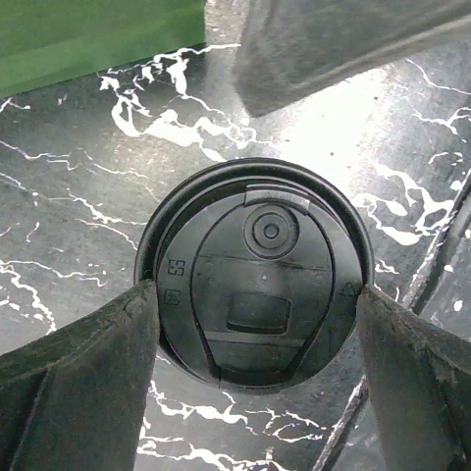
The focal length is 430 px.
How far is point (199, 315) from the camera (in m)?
0.14
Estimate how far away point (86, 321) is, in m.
0.10
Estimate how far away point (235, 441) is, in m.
0.29
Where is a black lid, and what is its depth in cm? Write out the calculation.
Pixel: (253, 255)
Endpoints: (207, 382), (294, 165)
Apparent size = sqrt((294 - 207)**2 + (382 - 165)**2) = 234 px
Physical size ~ 8.0 cm
Distance from the camera = focal length * physical size / apparent size = 430 * 8.0 / 234 = 14.7 cm
